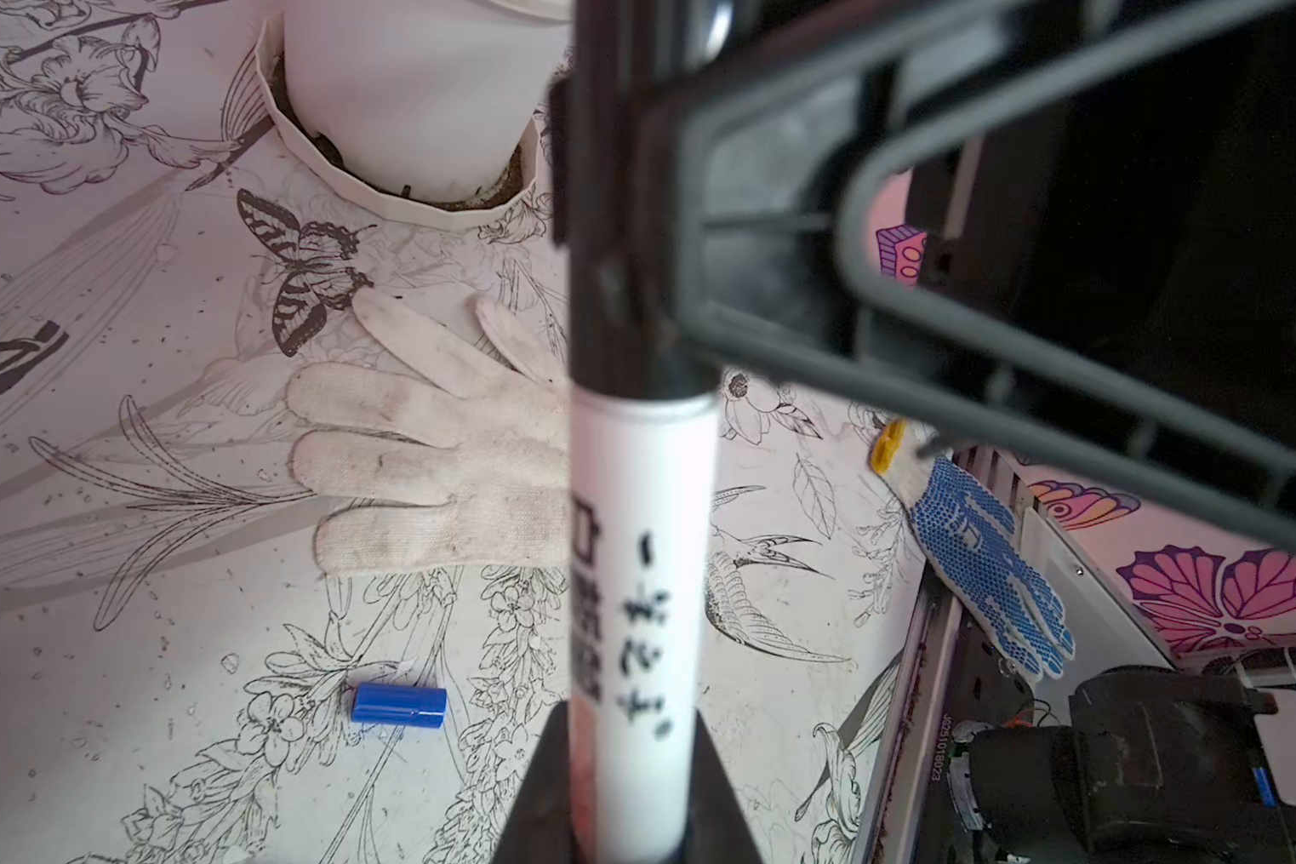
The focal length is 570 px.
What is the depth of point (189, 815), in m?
0.19
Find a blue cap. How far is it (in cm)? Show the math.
Pixel: (385, 704)
Edges: (354, 701), (446, 709)
Size in pixels = √((446 − 354)² + (709 − 701)²) = 92 px
Actual size ≈ 3.4 cm
Distance from the camera = focal length × actual size / size in pixels = 570 × 3.4 / 92 = 21.1 cm
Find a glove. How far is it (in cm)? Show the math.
Pixel: (453, 449)
Edges: (424, 317), (434, 566)
Size in pixels = √((434 − 424)² + (566 − 317)²) = 249 px
Actual size ≈ 12.3 cm
Distance from the camera = focal length × actual size / size in pixels = 570 × 12.3 / 249 = 28.2 cm
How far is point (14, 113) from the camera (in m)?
0.25
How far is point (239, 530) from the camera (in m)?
0.23
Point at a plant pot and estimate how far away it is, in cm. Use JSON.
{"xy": [425, 37], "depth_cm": 25.2}
